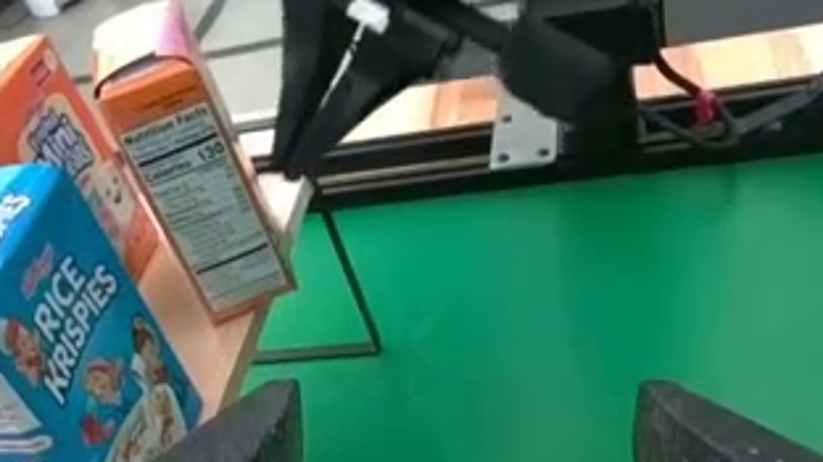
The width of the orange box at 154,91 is 43 mm.
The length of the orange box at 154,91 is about 138 mm.
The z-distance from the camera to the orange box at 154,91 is 322 mm.
